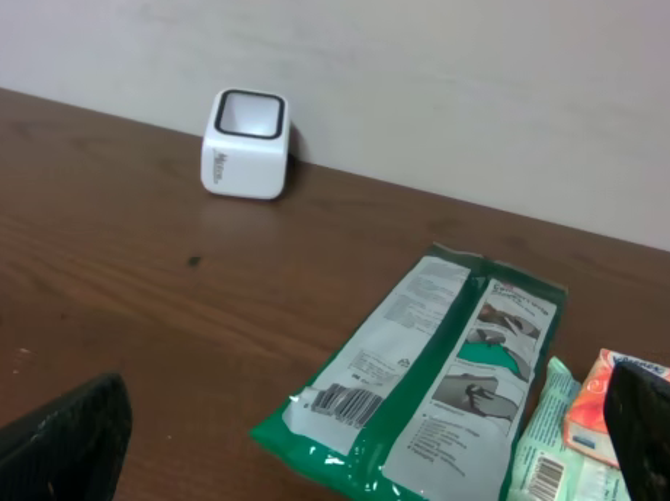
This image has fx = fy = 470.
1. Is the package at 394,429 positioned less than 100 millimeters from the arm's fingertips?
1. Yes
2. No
2
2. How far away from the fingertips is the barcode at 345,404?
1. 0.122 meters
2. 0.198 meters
2
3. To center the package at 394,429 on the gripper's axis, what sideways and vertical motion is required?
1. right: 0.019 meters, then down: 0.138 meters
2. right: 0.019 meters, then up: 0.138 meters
1
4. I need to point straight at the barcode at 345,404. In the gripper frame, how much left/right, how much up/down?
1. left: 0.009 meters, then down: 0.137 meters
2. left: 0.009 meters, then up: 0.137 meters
1
